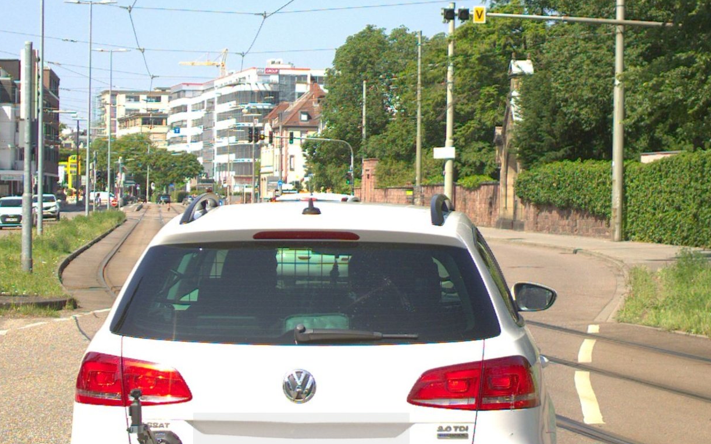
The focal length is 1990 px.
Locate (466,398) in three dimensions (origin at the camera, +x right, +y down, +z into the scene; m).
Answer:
(0.34, 0.54, 6.20)

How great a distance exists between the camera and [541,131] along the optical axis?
76145 mm

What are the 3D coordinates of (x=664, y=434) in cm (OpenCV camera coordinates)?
(192, 131, 1248)

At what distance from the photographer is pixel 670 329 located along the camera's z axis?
22.2 m

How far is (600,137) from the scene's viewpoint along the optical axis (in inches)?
2960

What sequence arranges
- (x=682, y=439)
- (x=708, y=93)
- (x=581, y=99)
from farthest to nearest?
(x=581, y=99)
(x=708, y=93)
(x=682, y=439)

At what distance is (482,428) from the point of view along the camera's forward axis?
6224mm

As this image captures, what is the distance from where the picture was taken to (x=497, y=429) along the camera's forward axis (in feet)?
20.4

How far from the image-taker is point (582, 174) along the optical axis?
69463mm

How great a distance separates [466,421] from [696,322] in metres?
16.1

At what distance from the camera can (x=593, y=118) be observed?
73.9 m

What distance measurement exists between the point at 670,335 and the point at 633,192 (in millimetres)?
38029

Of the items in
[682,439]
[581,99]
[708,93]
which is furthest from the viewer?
[581,99]

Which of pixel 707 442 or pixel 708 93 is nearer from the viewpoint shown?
pixel 707 442

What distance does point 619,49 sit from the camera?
231 ft

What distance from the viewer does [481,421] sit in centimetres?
615

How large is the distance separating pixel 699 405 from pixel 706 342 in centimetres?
630

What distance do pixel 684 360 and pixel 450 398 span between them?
12.0m

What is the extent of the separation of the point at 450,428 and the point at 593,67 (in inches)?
2696

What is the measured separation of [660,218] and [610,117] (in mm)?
11761

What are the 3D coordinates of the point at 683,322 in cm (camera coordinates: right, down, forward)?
(364, 111, 2223)

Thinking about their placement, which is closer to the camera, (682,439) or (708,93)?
(682,439)
